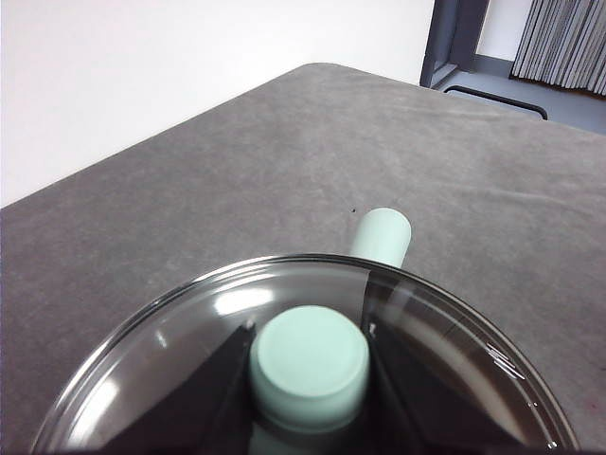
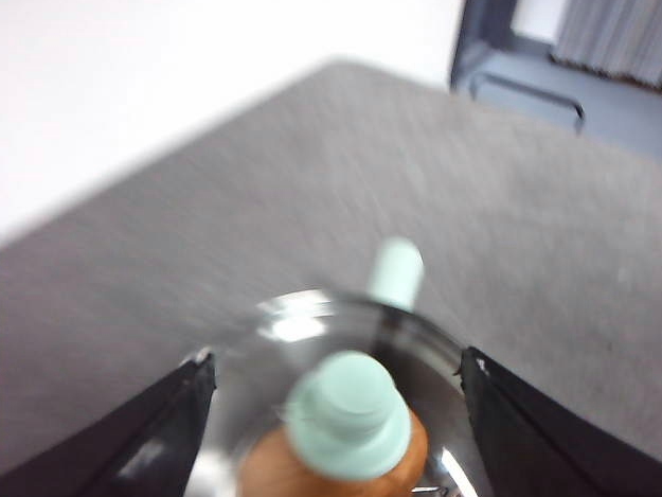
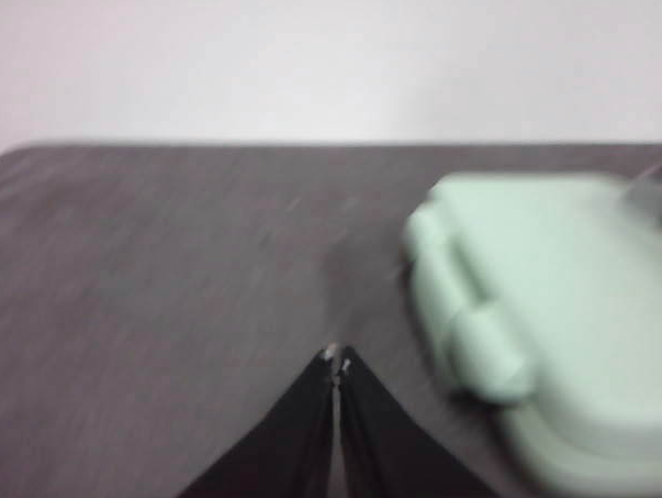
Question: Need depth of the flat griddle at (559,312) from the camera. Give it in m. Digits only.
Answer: 0.261

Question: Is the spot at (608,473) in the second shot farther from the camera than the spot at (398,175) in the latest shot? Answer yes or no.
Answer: No.

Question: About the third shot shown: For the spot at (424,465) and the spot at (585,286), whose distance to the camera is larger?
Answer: spot at (585,286)

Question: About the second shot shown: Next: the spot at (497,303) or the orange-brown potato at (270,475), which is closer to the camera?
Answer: orange-brown potato at (270,475)

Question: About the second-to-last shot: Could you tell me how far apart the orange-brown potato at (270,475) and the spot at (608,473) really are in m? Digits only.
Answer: 0.167

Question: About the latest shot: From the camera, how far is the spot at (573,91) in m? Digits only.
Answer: 0.723

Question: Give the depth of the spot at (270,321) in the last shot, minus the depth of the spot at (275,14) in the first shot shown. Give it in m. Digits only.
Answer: -0.287

